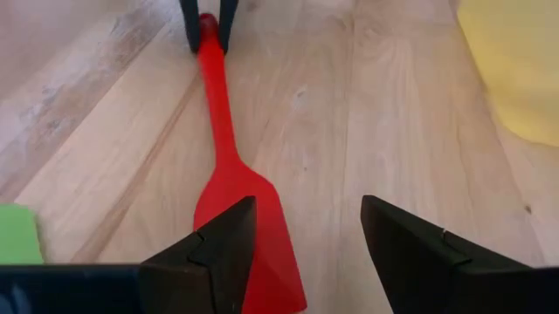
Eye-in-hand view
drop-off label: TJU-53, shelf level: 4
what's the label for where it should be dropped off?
the drop-off label is TJU-53.
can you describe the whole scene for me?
a red spatula-shaped object lies on a light wooden surface, with dark gripper-like tips at its far end. two black gripper fingers come in from the bottom of the view. there's a bit of something green at the left edge and something yellow in the top right corner.
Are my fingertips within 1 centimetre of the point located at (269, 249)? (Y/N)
N.
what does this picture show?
it shows a red object shaped like a spatula on a pale wooden surface, seen past a pair of black gripper fingers.
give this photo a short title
red spatula-shaped object on wood
